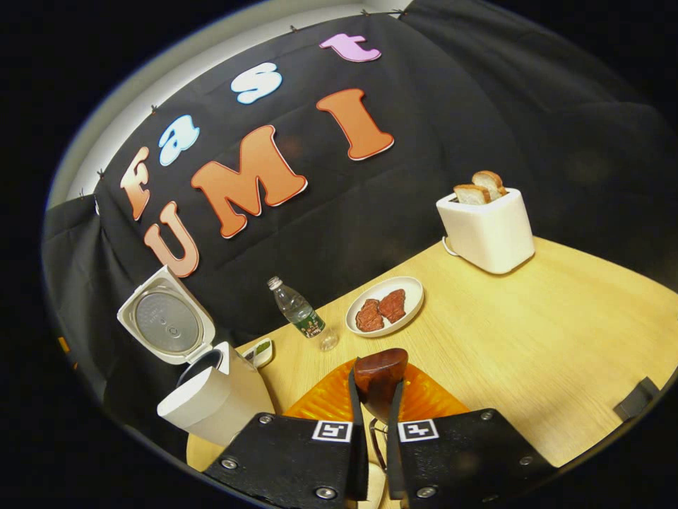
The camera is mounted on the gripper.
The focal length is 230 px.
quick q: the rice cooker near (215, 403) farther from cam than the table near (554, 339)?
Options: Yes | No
Yes
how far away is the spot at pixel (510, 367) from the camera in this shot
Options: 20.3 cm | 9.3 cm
20.3 cm
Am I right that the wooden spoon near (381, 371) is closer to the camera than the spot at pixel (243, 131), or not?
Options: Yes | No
Yes
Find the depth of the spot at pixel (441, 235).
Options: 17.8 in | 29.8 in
29.8 in
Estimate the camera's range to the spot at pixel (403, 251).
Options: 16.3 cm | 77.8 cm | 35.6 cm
77.8 cm
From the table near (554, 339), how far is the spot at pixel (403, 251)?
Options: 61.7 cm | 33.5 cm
61.7 cm
